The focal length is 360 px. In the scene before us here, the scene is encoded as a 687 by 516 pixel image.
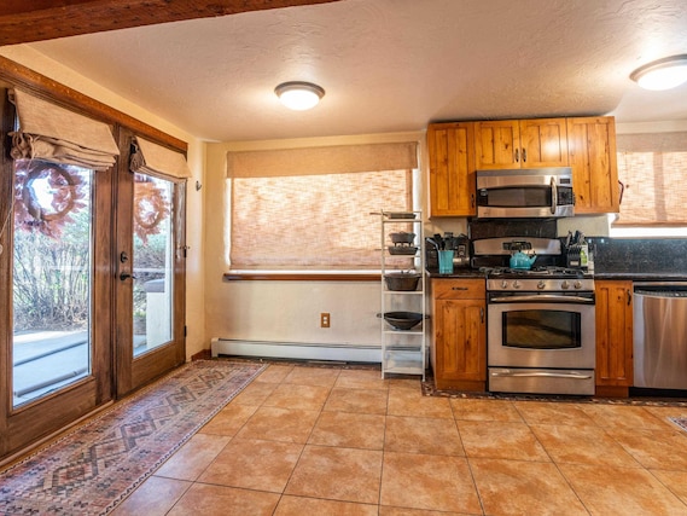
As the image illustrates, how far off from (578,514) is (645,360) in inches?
67.5

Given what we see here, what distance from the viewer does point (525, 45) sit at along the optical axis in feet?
6.42

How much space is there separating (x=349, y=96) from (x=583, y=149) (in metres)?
1.96

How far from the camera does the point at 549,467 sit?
1786 mm

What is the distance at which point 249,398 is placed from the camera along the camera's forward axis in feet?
8.46

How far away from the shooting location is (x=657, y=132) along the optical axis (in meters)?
3.15

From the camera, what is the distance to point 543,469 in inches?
69.6

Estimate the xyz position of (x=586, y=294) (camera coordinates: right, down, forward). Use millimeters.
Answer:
(1751, 262, 2628)

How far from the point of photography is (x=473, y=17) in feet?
5.61

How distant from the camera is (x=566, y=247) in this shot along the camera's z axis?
122 inches

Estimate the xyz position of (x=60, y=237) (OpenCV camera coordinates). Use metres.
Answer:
(-1.69, -0.12, 2.07)

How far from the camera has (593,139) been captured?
116 inches

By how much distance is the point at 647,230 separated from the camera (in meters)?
3.21

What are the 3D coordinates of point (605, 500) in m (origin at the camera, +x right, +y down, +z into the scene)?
(1.11, 1.03, 1.55)

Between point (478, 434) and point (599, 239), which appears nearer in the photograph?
point (478, 434)

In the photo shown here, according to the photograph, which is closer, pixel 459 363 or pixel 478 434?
pixel 478 434

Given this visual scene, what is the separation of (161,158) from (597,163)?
3.51 meters

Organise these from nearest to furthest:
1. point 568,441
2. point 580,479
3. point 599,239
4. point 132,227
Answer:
point 580,479, point 568,441, point 132,227, point 599,239

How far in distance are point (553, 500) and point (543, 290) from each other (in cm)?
148

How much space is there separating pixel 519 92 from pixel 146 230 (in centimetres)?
298

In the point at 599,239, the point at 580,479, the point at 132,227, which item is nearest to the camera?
the point at 580,479

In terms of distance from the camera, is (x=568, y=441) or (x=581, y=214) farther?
(x=581, y=214)

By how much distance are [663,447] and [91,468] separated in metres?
2.98
